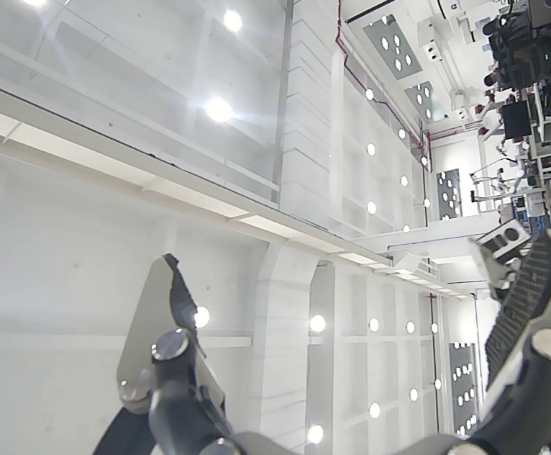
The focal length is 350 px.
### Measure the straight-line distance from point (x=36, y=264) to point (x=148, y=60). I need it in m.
2.30 m

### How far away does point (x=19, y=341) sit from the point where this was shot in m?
2.67 m

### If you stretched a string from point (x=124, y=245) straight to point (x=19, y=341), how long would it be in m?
1.07 m

